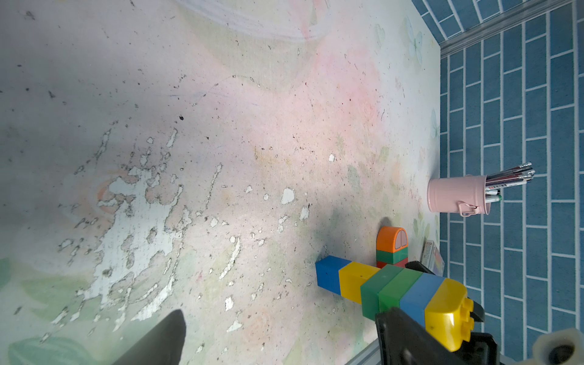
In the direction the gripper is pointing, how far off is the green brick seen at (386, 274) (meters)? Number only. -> 0.110
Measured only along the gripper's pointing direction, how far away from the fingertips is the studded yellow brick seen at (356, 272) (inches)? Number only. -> 4.6
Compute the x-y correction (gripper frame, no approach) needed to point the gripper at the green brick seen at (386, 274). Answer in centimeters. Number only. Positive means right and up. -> [+11.6, -9.5]
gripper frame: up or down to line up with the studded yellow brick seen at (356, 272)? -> down
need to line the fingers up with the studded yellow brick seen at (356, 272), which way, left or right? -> right
